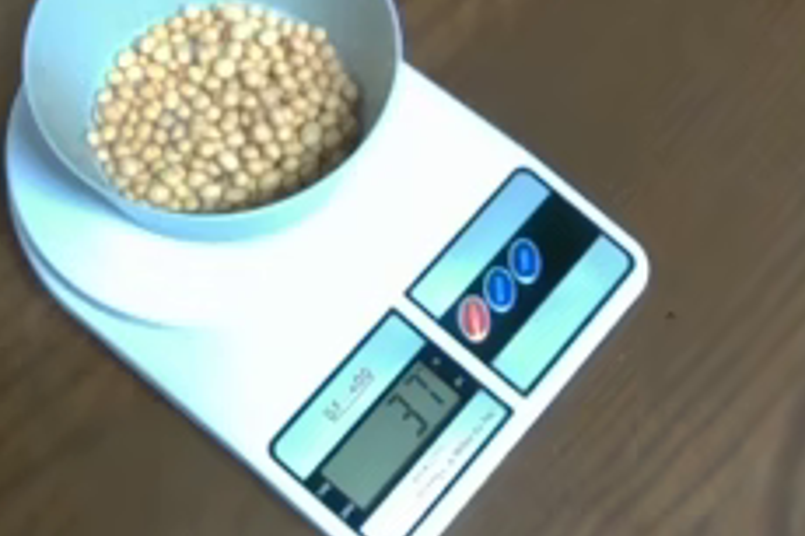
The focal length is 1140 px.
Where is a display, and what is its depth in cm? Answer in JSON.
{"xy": [414, 411], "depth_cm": 39.2}
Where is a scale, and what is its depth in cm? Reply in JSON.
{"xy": [365, 341], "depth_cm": 39.6}
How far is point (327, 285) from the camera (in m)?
0.400
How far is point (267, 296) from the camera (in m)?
0.393
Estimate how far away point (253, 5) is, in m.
0.413
